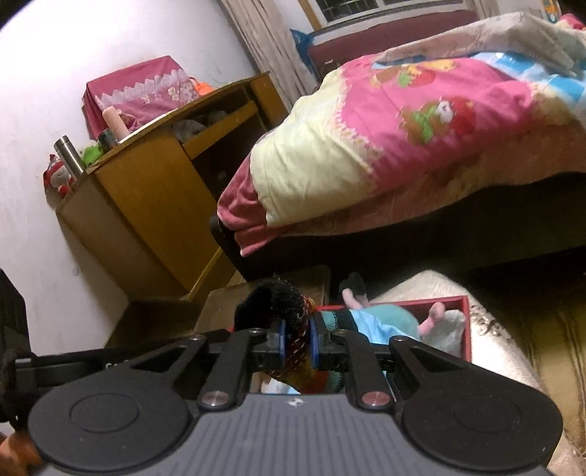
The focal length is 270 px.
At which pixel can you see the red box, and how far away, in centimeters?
(466, 329), 19.7 centimeters

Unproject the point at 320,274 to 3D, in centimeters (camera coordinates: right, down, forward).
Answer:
(4.3, 3.4, 47.3)

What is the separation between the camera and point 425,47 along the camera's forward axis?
1.486ft

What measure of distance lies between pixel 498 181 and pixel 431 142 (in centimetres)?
12.8

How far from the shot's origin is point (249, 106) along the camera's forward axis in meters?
1.236

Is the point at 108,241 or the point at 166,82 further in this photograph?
the point at 166,82

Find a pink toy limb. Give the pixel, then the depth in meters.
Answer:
(433, 314), 0.213 meters

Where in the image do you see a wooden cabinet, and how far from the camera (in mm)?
(146,190), 723 mm

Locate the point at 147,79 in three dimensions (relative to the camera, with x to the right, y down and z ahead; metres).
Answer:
(-0.792, -0.934, 1.071)

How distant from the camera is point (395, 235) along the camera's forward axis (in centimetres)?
41.3

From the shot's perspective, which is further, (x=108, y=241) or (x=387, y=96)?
(x=108, y=241)

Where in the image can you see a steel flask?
[69, 154]

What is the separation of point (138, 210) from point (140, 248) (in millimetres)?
114

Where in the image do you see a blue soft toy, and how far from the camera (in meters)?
(385, 320), 0.215 meters

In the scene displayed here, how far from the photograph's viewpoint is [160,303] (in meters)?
0.946

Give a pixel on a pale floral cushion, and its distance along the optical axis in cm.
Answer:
(505,351), 21.6 cm

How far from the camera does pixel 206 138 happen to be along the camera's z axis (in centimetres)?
95.5

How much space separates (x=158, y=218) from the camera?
0.759 meters

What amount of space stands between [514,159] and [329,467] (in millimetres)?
415

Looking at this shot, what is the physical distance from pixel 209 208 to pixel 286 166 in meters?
0.639

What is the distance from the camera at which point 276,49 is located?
2028mm

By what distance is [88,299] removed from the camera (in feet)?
2.861

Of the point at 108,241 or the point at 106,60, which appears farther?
the point at 106,60
